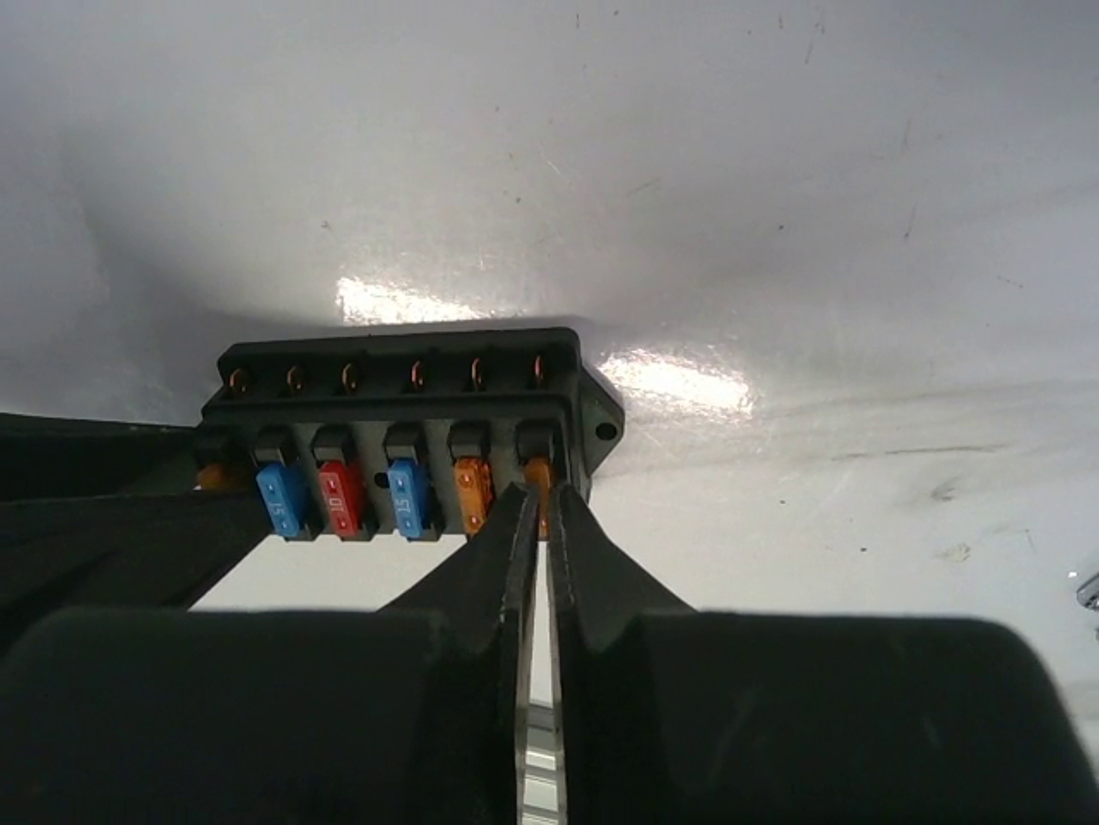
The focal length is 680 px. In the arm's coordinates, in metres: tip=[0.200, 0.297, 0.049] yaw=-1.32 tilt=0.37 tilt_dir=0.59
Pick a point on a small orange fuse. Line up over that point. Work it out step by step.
Small orange fuse: at (471, 471)
Going straight down, the gripper lands at: (551, 412)
Error right in the picture ≈ -0.013 m
Error up in the picture ≈ 0.004 m
Picture right, in the arm's axes = (cos(yaw), sin(yaw)) = (cos(-1.32), sin(-1.32)) = (0.248, -0.969)
Picture up, in the arm's axes = (-sin(yaw), cos(yaw)) = (0.969, 0.248)
Move = error right × picture right + error up × picture up = -0.013 × (0.248, -0.969) + 0.004 × (0.969, 0.248) = (0.001, 0.014) m
New position = tip + move = (0.200, 0.297) + (0.001, 0.014) = (0.201, 0.311) m
Distance to move = √(0.001² + 0.014²) = 0.014 m
Lined up before moving (within 0.02 m)? 0.014 < 0.02, so yes
